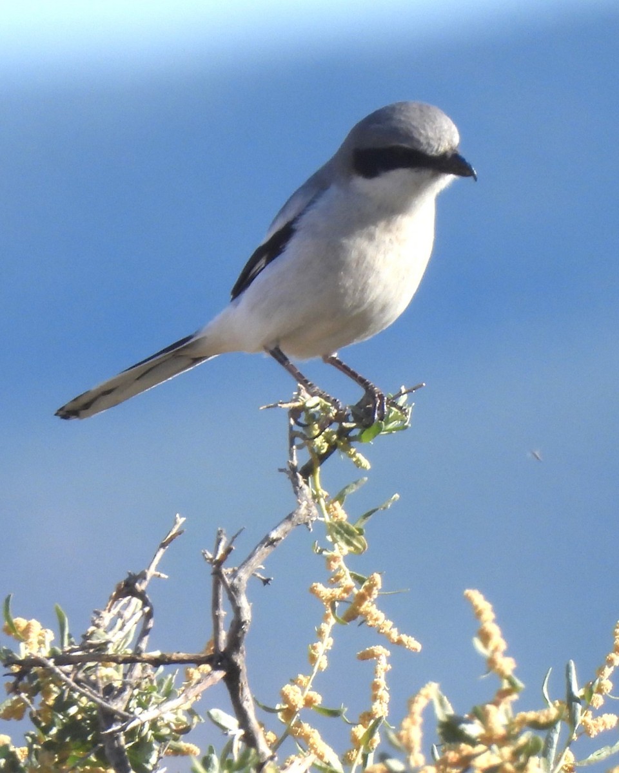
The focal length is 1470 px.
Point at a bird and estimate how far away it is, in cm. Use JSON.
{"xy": [325, 259], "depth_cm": 57.4}
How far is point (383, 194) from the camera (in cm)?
58.6
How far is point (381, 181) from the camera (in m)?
0.591
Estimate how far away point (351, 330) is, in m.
0.591
